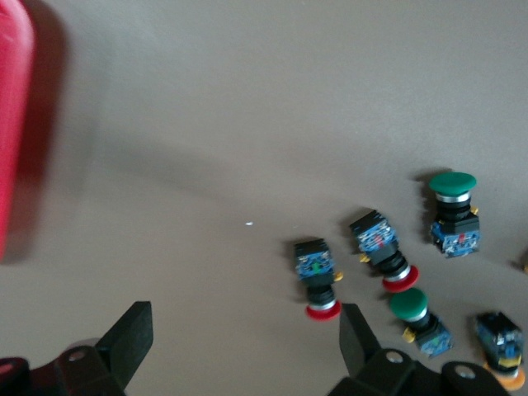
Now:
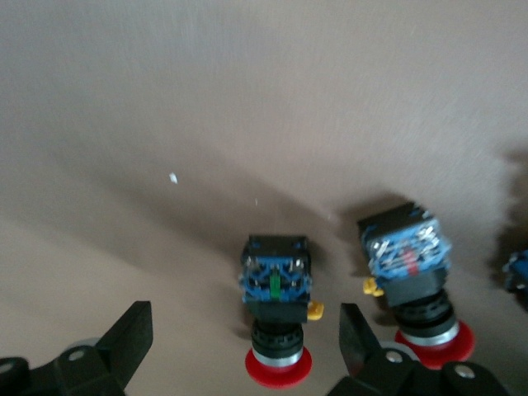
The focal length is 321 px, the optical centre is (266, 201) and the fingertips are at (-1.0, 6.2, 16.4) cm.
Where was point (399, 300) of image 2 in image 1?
[378, 261]
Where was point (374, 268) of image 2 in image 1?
[362, 248]
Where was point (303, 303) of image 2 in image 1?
[330, 273]
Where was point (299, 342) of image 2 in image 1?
[332, 294]
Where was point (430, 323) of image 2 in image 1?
[395, 269]
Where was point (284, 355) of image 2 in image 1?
[326, 303]
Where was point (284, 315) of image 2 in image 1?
[322, 281]
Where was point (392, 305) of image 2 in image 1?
[375, 264]
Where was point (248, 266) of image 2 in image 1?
[300, 261]
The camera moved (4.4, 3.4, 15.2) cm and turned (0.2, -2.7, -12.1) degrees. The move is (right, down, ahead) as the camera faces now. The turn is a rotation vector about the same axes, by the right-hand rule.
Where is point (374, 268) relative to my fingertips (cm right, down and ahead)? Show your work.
In image 1: (362, 248)
Lens distortion: small
With the camera's turn undone = (362, 248) rotated by (-0.2, 2.7, 12.1) degrees = (366, 271)
Parallax in x = 366 - 374 = -8 px, too small to triangulate
Estimated depth ≈ 15.2 cm
Right of the camera = (x - centre x) × depth / focal length = (374 - 266) × 15.2 / 321 = 5.1 cm
Down from the camera = (y - centre y) × depth / focal length = (268 - 201) × 15.2 / 321 = 3.2 cm
Offset = (right, down, depth) - fingertips = (5.1, 3.2, 15.2) - (-1.0, 6.2, 16.4) = (6.1, -3.0, -1.2) cm
Would closing now pinch that exact spot? no
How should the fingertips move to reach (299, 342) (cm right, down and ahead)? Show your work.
In image 1: (332, 294)
Lens distortion: small
With the camera's turn undone = (332, 294) rotated by (-0.2, 2.7, 12.1) degrees = (326, 310)
Parallax in y = 310 - 342 = -32 px
Pixels from centre = 310 - 201 = 109 px
Depth = (focal length × move down - pixels from centre × move ahead) / parallax = (321 × 3.4 - 109 × 15.2) / (-32) = (1091.4 - 1656.8) / (-32) = -565.4 / (-32) = 17.7 cm
Right of the camera = (x - centre x) × depth / focal length = (299 - 266) × 17.7 / 321 = 1.8 cm
Down from the camera = (y - centre y) × depth / focal length = (342 - 201) × 17.7 / 321 = 7.8 cm
Offset = (right, down, depth) - fingertips = (1.8, 7.8, 17.7) - (-1.0, 6.2, 16.4) = (2.8, 1.6, 1.3) cm
Would closing now pinch that exact spot? no
